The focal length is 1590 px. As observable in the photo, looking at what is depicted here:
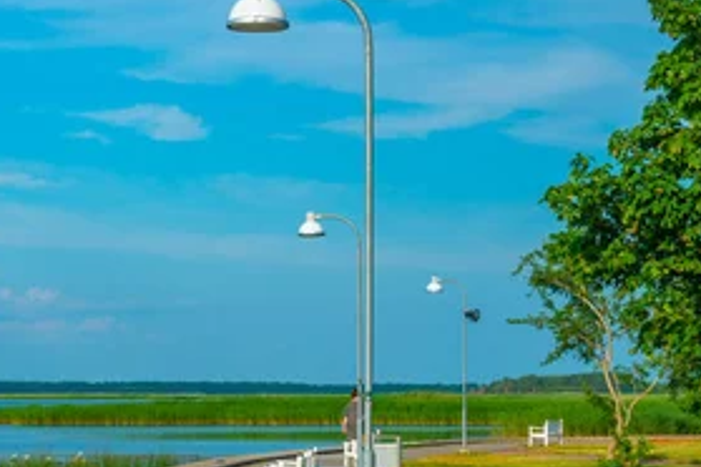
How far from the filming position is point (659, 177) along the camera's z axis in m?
30.1

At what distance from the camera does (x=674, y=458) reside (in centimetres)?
5585

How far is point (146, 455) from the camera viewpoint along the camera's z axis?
5945 centimetres

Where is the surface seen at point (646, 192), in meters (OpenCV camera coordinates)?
(5.51, -0.76, 30.05)

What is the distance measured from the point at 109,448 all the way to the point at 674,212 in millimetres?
45019

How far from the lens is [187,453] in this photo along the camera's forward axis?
6459 cm

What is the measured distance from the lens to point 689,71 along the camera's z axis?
30.8 m

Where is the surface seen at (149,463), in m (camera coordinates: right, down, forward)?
(-6.57, 7.52, 51.36)

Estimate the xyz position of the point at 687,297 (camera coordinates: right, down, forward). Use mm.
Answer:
(6384, 1231, 30572)

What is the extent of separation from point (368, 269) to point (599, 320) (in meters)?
33.8

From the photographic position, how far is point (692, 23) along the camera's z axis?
3103 cm

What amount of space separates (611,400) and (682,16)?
73.4 ft

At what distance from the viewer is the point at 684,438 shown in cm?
7895

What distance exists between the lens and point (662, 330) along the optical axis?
3076cm

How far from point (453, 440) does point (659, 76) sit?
142 ft

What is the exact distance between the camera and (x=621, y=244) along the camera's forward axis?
3102cm
